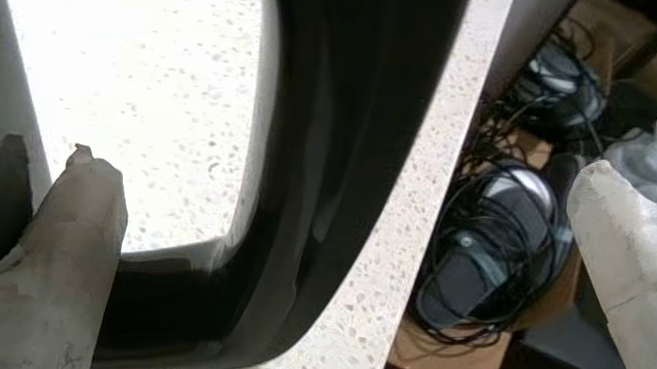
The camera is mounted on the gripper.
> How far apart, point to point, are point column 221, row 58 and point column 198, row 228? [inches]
3.7 inches
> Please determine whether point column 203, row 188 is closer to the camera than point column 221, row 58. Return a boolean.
True
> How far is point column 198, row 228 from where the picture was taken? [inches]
9.3 inches
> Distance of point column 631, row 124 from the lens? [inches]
48.7 inches
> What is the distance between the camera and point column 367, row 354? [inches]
9.1 inches
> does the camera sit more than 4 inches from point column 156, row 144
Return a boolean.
True
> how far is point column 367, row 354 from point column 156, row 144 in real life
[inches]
4.9 inches
